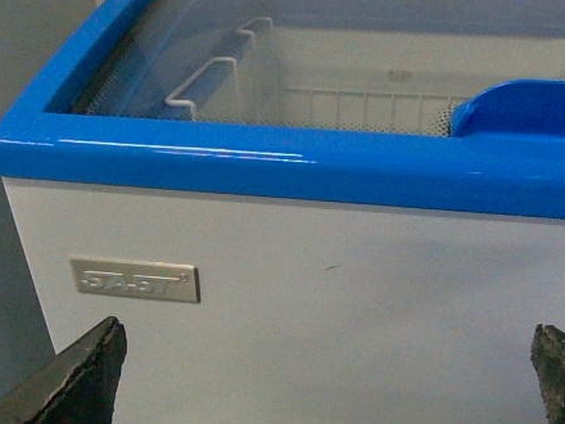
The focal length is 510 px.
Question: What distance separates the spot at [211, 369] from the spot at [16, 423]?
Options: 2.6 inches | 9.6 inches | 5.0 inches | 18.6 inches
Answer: 9.6 inches

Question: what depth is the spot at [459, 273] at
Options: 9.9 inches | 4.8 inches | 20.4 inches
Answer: 9.9 inches

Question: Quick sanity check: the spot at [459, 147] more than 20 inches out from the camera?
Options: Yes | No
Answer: No

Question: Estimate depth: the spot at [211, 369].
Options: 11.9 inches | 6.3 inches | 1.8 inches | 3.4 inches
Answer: 11.9 inches

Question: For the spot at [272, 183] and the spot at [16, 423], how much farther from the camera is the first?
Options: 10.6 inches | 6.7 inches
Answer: 6.7 inches

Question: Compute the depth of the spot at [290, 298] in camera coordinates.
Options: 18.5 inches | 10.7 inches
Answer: 10.7 inches

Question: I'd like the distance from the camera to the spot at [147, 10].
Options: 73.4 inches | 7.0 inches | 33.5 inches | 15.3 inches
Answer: 15.3 inches

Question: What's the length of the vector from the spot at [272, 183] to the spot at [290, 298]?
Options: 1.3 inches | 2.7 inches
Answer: 2.7 inches

